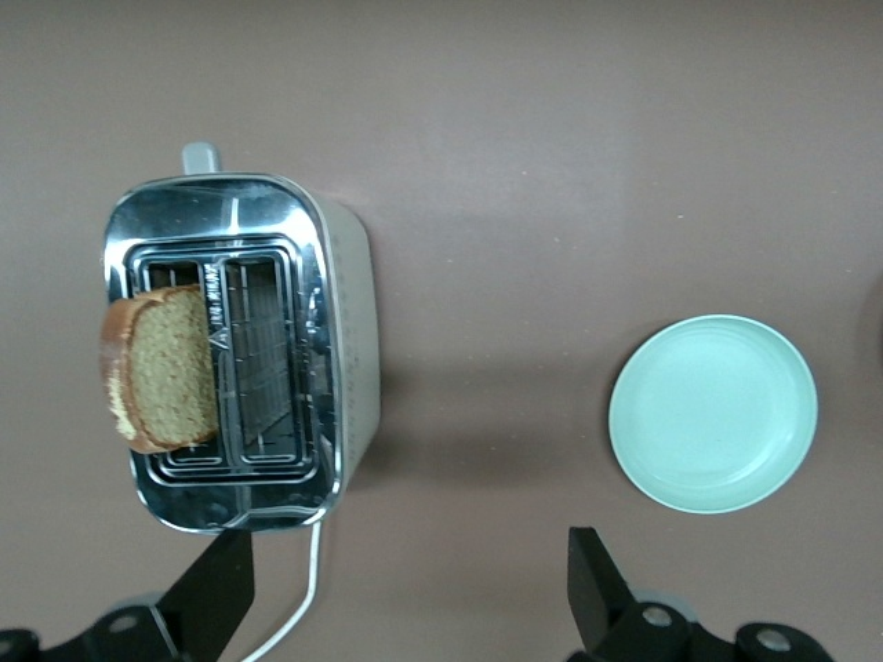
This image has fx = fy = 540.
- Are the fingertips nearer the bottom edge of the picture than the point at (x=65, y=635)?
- no
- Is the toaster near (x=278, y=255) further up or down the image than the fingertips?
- up
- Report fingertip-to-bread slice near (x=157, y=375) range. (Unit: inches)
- roughly 9.6 inches
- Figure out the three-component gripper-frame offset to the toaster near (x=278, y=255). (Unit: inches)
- left by 3.9 inches, up by 3.9 inches, forward by 7.5 inches
